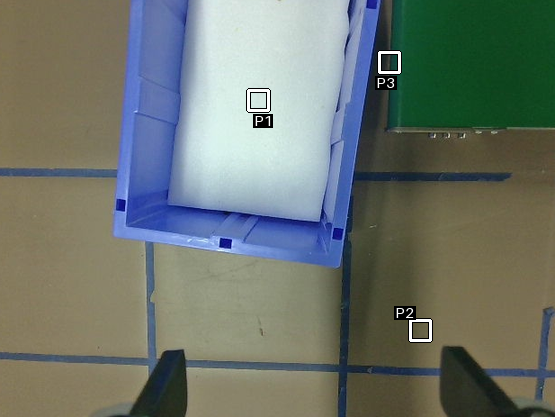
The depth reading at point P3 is 417 millimetres.
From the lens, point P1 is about 446 millimetres away.
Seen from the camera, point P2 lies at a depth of 502 millimetres.
